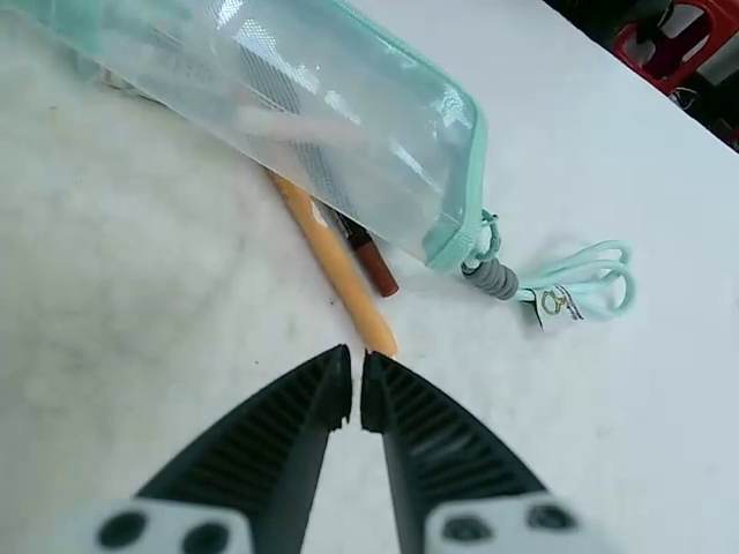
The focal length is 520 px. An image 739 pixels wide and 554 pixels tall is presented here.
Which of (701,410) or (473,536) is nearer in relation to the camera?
(473,536)

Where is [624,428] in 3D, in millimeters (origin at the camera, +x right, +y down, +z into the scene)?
(131, 82, 282)

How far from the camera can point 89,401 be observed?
0.18 m

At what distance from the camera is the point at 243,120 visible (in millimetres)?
234

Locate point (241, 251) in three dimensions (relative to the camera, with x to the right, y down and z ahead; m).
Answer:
(-0.059, -0.011, 0.223)

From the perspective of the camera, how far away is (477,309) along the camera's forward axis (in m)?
0.27

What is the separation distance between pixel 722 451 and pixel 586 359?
0.358 feet

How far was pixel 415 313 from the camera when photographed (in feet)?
0.82

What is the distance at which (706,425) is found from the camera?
0.31 meters

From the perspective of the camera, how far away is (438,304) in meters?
0.26

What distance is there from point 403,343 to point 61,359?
135 millimetres

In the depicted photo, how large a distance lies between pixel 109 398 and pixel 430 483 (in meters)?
0.14

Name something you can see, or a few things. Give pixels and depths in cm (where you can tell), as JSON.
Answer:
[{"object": "brown pen", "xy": [372, 263], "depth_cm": 24.0}, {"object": "yellow pencil", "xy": [336, 271], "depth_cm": 23.0}, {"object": "green cord", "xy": [583, 283]}]

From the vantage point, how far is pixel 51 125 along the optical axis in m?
0.21

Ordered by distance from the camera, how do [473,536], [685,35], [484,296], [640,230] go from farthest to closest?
[685,35] → [640,230] → [484,296] → [473,536]

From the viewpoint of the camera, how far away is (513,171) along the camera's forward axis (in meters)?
0.32

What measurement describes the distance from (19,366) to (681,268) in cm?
38.3

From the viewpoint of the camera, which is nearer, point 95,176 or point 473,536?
point 473,536
